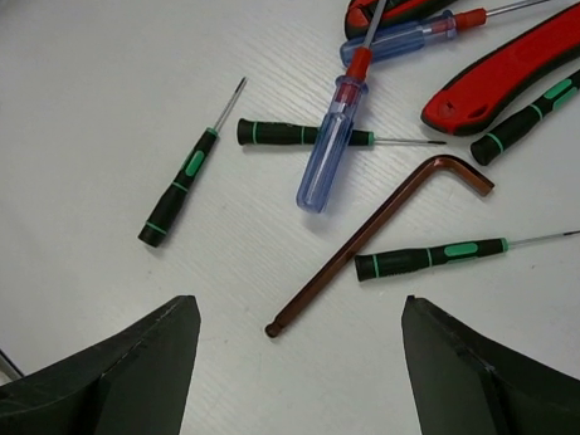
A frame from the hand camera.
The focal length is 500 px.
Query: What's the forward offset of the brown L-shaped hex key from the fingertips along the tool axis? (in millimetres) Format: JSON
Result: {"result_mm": 163}
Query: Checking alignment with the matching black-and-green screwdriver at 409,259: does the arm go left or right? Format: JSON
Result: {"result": "right"}
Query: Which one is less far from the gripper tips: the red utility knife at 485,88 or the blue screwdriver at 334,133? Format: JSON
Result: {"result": "blue screwdriver"}
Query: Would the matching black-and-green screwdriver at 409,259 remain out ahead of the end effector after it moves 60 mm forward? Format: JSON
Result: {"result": true}
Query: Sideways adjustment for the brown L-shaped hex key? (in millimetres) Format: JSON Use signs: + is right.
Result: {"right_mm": 111}
